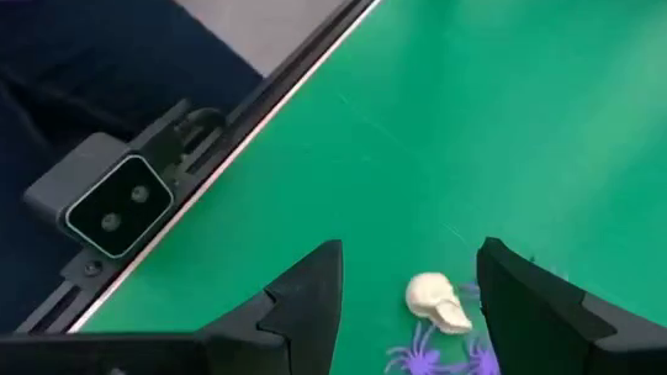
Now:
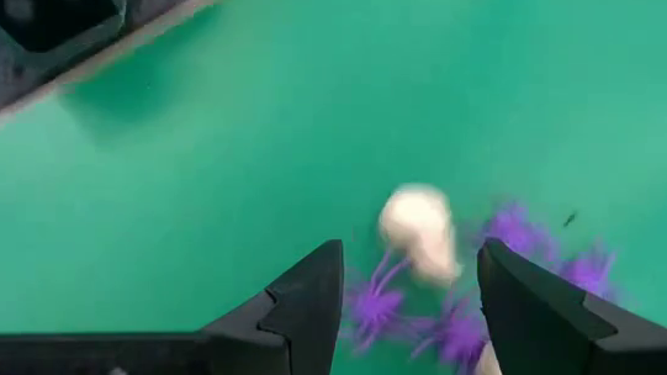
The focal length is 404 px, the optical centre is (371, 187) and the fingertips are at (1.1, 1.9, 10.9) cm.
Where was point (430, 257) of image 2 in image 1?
[449, 321]
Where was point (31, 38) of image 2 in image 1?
[114, 246]
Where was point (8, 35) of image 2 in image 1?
[102, 244]
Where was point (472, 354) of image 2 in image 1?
out of view
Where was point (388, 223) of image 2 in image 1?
[412, 300]
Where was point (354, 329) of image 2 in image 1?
out of view
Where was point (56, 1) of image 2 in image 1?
[131, 209]
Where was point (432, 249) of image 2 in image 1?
[448, 315]
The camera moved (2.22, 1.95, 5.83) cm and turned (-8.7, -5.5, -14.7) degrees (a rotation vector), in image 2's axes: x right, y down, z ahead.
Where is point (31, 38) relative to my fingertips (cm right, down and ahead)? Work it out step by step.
Match in image 1: (114, 246)
Lens distortion: small
Corrected for the turn = (114, 246) rotated by (8.7, 5.5, 14.7) degrees = (166, 125)
Parallax in x = 166 − 31 = 135 px
Pixels from centre = 166 − 371 = -205 px
Depth = (focal length × move right − pixels from centre × move ahead) / parallax = (404 × 2.22 − (-205) × 5.83) / 135 = (896.88 − (-1195.15)) / 135 = 2092.03 / 135 = 15.5 cm
Right of the camera ≈ -13.2 cm
Down from the camera ≈ -5.8 cm
Offset = (right, down, depth) − fingertips = (-13.2, -5.8, 15.5) − (1.1, 1.9, 10.9) = (-14.3, -7.7, 4.6) cm
Between the fingers? no
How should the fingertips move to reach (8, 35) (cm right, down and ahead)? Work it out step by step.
Match in image 1: (102, 244)
Lens distortion: small
Corrected for the turn = (102, 244) rotated by (8.7, 5.5, 14.7) degrees = (156, 120)
Parallax in x = 156 − 8 = 148 px
Pixels from centre = 156 − 371 = -215 px
Depth = (focal length × move right − pixels from centre × move ahead) / parallax = (404 × 2.22 − (-215) × 5.83) / 148 = (896.88 − (-1253.45)) / 148 = 2150.33 / 148 = 14.5 cm
Right of the camera ≈ -13.2 cm
Down from the camera ≈ -5.5 cm
Offset = (right, down, depth) − fingertips = (-13.2, -5.5, 14.5) − (1.1, 1.9, 10.9) = (-14.3, -7.4, 3.6) cm
Between the fingers? no
